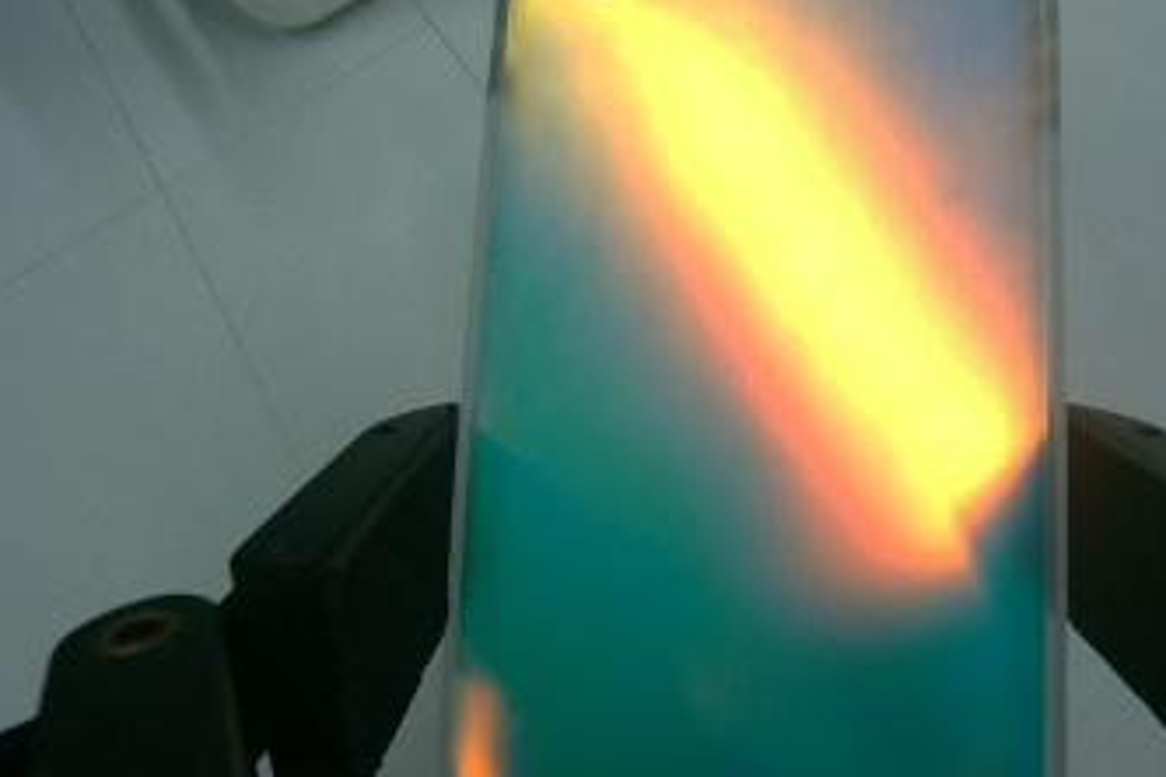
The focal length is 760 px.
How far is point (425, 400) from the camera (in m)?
0.184
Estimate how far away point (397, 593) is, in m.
0.071
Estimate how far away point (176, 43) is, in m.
0.237
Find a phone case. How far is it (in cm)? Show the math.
Location: (765, 428)
Endpoints: (463, 413), (1062, 413)
Size in the image = 1062 − 463 = 599 px
True size ≈ 6.7 cm
Distance = focal length × true size / size in the image = 760 × 6.7 / 599 = 8.5 cm
